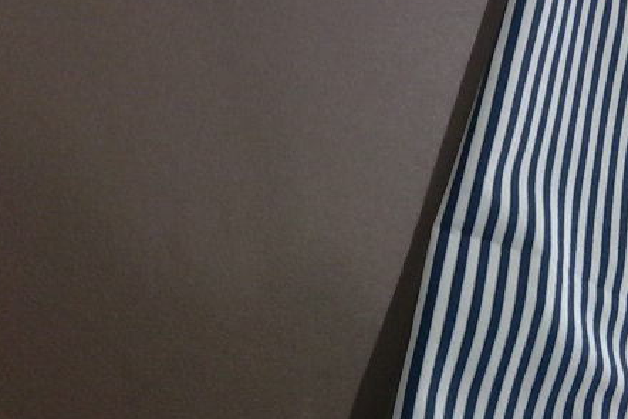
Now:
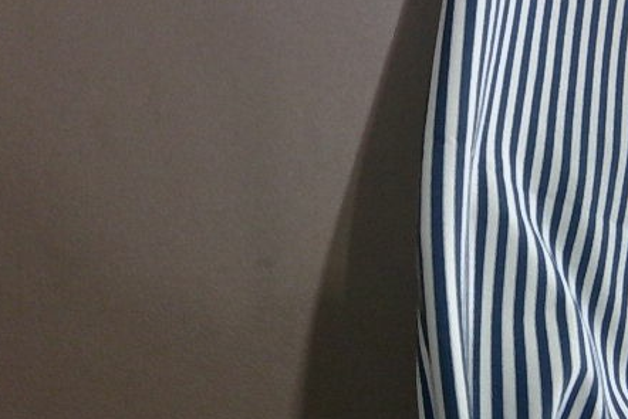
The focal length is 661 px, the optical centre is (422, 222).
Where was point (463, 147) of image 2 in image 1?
moved
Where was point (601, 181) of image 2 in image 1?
out of view
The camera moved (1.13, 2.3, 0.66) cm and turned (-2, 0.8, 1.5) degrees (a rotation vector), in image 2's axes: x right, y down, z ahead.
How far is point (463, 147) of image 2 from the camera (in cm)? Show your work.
Same point in image 1: it moved, so can't triangulate
Depth ≈ 17.2 cm
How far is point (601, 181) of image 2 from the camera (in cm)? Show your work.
Same point in image 1: out of view, so can't triangulate
Depth ≈ 21.1 cm
